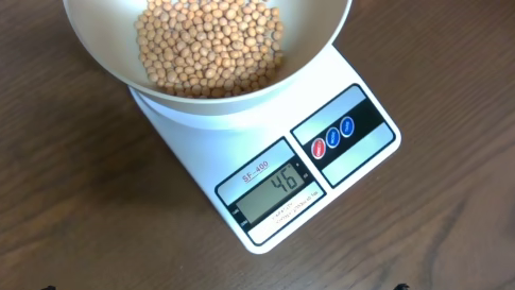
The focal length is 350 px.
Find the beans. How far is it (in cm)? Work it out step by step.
Position in the image: (208, 43)
Opposite edges: (139, 48), (280, 48)
Size in pixels = 280 - 139 = 141 px
True size ≈ 10.1 cm
Depth = focal length · true size / size in pixels = 350 · 10.1 / 141 = 25.1 cm
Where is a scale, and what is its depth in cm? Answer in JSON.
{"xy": [256, 149], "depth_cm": 25.9}
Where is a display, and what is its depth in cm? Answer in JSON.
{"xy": [279, 183], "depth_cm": 25.9}
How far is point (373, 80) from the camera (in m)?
0.292
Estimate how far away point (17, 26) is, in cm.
29.6
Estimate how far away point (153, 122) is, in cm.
26.2
